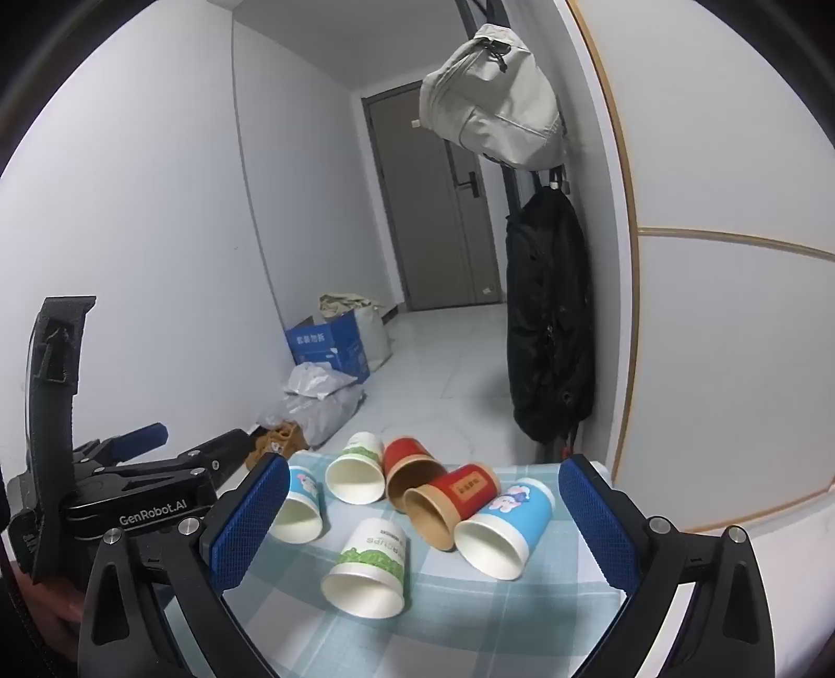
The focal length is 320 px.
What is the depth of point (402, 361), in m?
1.797
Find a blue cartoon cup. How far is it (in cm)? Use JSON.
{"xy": [497, 547], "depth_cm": 24.6}
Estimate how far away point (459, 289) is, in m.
2.572
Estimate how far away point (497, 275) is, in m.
2.430
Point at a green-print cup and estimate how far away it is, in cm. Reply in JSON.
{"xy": [364, 584], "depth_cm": 21.6}
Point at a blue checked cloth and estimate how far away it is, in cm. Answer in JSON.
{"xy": [462, 625], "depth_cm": 19.5}
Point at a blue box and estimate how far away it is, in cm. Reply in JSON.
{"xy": [334, 342], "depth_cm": 141.4}
